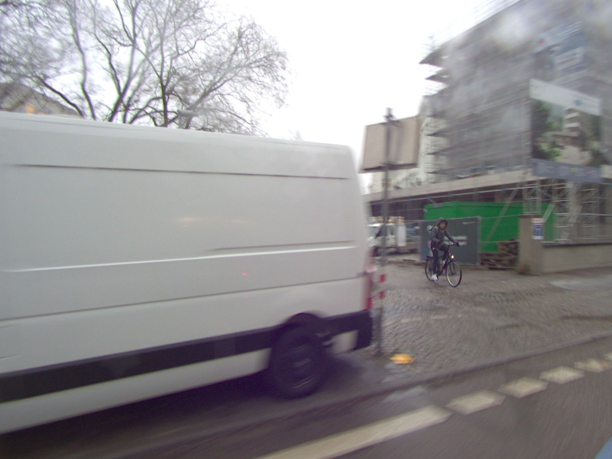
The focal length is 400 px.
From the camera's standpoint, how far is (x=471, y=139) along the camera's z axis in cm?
3781

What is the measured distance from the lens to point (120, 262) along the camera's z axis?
2997mm

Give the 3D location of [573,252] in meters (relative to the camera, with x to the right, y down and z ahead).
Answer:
(9.76, 0.80, 14.29)

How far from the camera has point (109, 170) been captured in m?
3.07

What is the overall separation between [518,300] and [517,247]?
27.2ft

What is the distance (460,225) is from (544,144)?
4.18 m

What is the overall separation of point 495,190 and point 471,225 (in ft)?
80.9

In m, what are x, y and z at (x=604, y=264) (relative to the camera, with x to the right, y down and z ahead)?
(11.63, 1.31, 15.23)

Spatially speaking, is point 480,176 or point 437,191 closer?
point 480,176

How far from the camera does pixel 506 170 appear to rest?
30.6 m

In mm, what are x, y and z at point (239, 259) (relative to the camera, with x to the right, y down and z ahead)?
(-573, 246, 3468)

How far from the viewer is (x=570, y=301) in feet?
28.8

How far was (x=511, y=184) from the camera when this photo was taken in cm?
3262

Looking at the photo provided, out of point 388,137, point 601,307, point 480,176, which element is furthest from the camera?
point 480,176

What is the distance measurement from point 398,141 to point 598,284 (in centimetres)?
924

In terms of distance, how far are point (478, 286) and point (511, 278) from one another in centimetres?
234

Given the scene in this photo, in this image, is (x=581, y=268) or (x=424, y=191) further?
(x=424, y=191)

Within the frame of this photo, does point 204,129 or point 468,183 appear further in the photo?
point 468,183

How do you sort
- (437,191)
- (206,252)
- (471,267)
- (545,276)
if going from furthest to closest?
(437,191) → (471,267) → (545,276) → (206,252)

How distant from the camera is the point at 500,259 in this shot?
15086mm

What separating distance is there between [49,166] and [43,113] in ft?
2.71

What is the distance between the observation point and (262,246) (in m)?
3.63

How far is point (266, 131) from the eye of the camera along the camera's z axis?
387 centimetres
